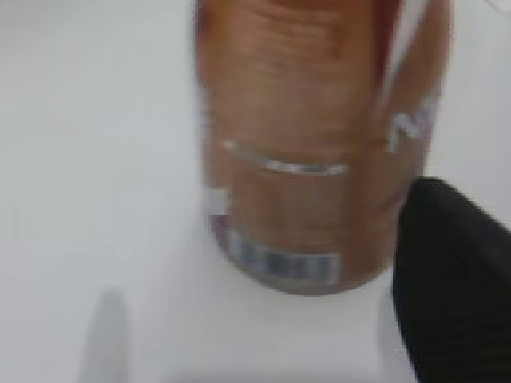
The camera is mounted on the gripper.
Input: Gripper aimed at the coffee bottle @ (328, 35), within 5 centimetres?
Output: yes
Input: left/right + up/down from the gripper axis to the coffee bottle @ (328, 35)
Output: right: 0.9 inches / up: 1.1 inches
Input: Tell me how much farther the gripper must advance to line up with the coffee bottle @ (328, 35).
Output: ~0.8 inches
